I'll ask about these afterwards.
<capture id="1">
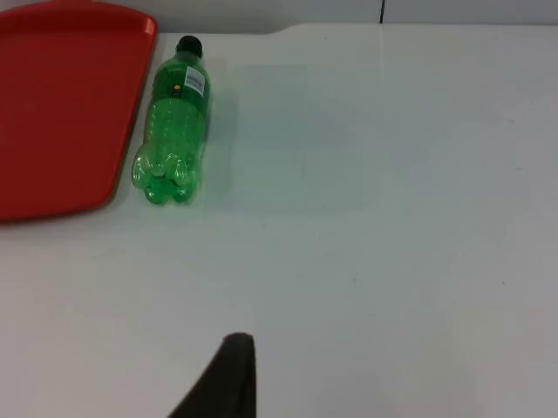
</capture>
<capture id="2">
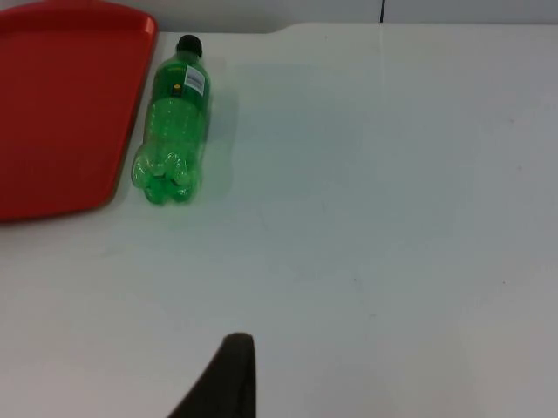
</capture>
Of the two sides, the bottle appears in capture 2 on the left.
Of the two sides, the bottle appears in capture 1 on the left.
